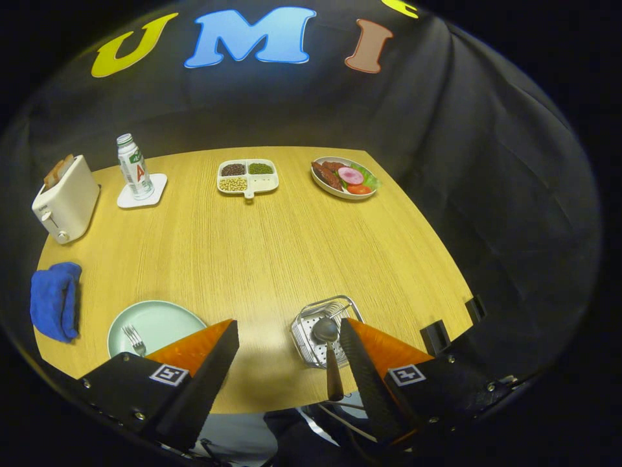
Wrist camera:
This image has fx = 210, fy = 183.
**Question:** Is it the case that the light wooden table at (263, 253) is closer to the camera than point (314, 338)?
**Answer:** Nope.

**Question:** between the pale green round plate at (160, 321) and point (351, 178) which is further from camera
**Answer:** Point (351, 178).

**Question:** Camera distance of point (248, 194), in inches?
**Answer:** 18.5 in.

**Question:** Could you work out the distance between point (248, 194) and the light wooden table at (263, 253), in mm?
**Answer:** 177 mm.

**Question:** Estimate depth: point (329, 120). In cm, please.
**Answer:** 63.8 cm.

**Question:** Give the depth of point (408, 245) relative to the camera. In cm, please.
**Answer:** 50.1 cm.

